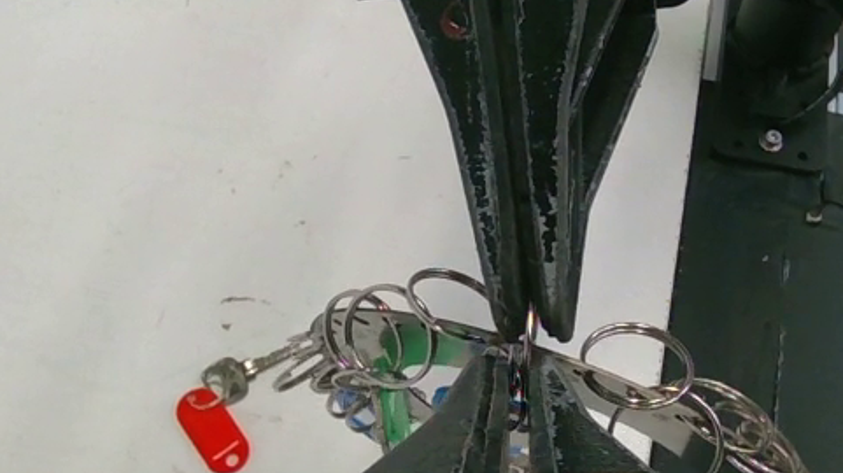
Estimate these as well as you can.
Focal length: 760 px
Q1. Determine whether the red tag seen at (204,419) is within 40 centimetres of the end-effector fingertips. (yes/no)
A1. yes

